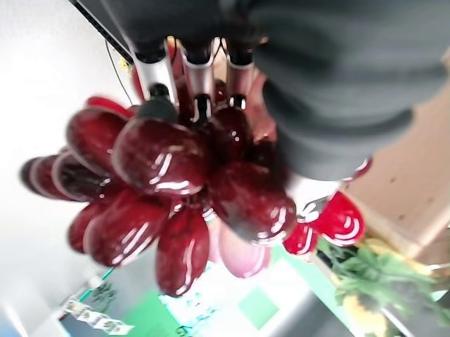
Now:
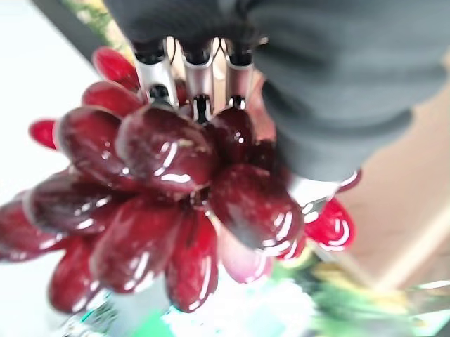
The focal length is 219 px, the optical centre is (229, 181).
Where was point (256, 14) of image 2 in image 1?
on the gripper
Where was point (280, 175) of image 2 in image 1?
on the gripper
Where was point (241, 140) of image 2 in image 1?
moved
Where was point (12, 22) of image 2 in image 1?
out of view
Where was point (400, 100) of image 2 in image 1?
on the gripper
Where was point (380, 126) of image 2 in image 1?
on the gripper
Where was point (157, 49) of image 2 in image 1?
on the gripper
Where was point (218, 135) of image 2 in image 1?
on the gripper
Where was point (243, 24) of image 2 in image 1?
on the gripper
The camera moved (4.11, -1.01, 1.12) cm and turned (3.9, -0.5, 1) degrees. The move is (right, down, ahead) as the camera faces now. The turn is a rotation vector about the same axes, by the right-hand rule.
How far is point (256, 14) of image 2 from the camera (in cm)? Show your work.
Match in image 1: it moves with the camera, so can't triangulate
Estimated depth ≈ 5.7 cm
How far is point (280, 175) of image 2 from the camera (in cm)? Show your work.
Match in image 1: it moves with the camera, so can't triangulate
Estimated depth ≈ 8.3 cm
